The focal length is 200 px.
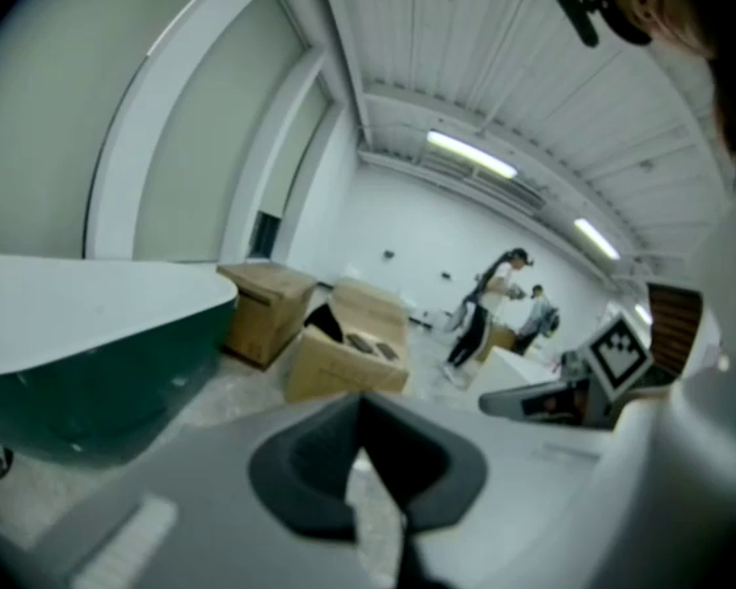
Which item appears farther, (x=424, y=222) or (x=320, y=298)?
(x=424, y=222)

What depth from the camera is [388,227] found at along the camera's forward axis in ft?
11.428

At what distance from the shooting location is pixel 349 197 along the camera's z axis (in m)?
3.424

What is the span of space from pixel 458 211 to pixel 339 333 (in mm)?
3460

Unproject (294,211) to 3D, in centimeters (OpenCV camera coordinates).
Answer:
(-85.1, -97.0, 212.0)

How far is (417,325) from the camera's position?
340.0 centimetres

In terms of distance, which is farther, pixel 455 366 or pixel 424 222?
pixel 424 222

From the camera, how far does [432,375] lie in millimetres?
1940

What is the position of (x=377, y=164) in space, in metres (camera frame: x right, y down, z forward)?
(0.188, -2.410, 3.285)

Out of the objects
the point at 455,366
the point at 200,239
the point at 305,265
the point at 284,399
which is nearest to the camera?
the point at 284,399

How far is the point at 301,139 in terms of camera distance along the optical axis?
5.819 feet

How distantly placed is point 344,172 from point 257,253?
6.215 feet

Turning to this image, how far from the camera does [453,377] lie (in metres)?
2.065

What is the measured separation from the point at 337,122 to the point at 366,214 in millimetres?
1686

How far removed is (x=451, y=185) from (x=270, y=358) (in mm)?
3534

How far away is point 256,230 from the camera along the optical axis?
6.841 feet

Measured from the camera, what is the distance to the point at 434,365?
2217 mm

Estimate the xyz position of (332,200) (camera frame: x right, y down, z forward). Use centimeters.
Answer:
(-54.1, -147.1, 286.5)

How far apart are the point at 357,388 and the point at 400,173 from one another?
3658 millimetres

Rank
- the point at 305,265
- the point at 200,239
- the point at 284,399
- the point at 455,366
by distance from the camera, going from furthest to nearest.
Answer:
the point at 305,265, the point at 455,366, the point at 200,239, the point at 284,399

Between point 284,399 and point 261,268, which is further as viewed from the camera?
point 261,268

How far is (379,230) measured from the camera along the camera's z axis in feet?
11.488

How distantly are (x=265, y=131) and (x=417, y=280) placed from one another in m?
3.146
